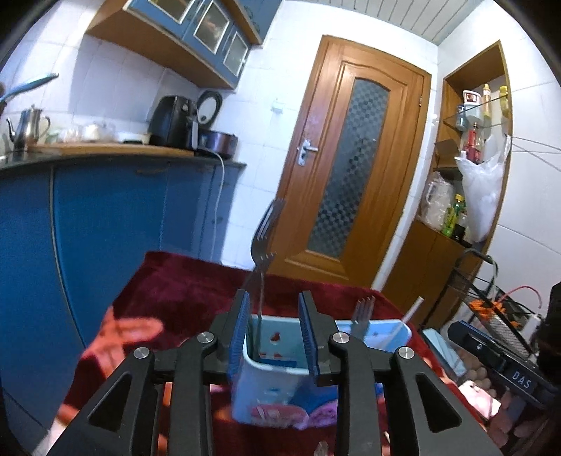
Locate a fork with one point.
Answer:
(263, 246)

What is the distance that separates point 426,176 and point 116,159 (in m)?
1.587

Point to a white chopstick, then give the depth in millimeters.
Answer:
[412, 310], 212 millimeters

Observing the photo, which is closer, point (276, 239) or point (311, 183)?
point (311, 183)

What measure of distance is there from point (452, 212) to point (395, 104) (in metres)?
0.818

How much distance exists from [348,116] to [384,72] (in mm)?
494

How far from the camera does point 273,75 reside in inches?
46.94

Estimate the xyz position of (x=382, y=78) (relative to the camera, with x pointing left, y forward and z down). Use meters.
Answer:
(-0.733, 1.044, -1.115)

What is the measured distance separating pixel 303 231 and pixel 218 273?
3.552 feet

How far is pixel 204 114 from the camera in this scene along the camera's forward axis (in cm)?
120.3

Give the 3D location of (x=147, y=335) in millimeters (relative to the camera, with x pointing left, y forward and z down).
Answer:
(166, 226, 123)

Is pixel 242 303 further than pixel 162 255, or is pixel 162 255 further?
pixel 162 255

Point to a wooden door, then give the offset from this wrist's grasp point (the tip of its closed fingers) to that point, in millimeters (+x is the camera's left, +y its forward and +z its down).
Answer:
(351,158), offset (-485, 1139, -561)

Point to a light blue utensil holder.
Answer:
[281,365]

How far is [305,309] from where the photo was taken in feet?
0.334

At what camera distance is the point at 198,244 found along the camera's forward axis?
3.832 feet

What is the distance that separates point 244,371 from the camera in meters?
0.139

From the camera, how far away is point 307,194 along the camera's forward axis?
1.378 m

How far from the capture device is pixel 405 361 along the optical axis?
0.191 feet

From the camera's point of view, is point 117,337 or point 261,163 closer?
point 117,337

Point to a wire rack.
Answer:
(487, 302)

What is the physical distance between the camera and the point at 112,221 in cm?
50.1
